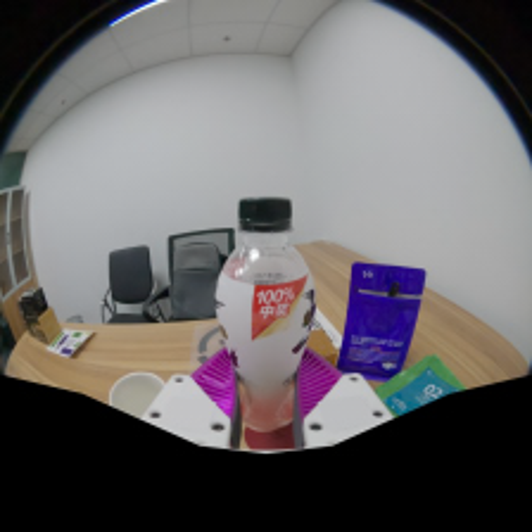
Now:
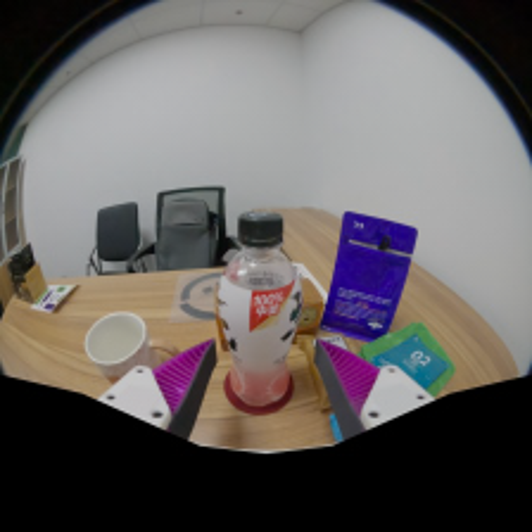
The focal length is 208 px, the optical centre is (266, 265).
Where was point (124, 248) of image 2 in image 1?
[138, 291]
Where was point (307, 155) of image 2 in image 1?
[312, 188]
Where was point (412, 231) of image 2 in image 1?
[420, 273]
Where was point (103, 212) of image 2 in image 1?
[114, 254]
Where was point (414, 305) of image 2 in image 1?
[428, 335]
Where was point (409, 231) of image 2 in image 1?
[418, 273]
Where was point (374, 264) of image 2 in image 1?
[384, 310]
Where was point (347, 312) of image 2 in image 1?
[361, 357]
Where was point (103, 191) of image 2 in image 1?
[113, 233]
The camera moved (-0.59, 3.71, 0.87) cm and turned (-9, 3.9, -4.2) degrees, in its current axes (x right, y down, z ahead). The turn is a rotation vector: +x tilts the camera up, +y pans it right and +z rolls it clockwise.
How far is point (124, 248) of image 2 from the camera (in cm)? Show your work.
Same point in image 1: (138, 291)
Lens distortion: too large to triangulate
Depth ≈ 115.6 cm
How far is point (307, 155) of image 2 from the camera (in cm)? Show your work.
Same point in image 1: (312, 188)
Lens distortion: too large to triangulate
Depth ≈ 137.9 cm
